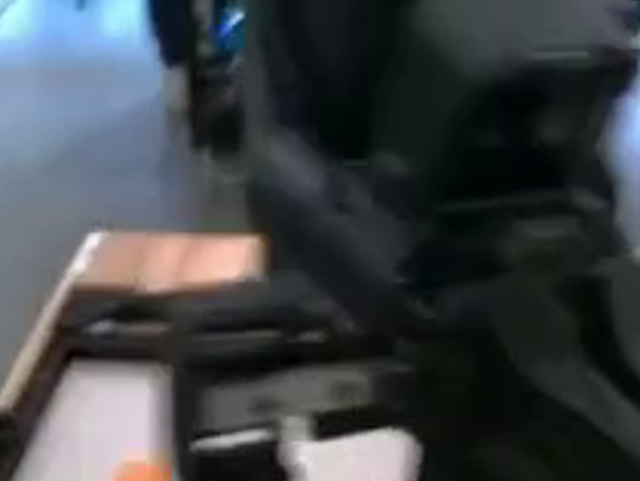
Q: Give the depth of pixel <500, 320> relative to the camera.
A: 0.230m
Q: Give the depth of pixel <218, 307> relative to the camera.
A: 0.231m
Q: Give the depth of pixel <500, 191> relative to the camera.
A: 0.259m
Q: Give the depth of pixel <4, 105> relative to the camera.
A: 3.257m
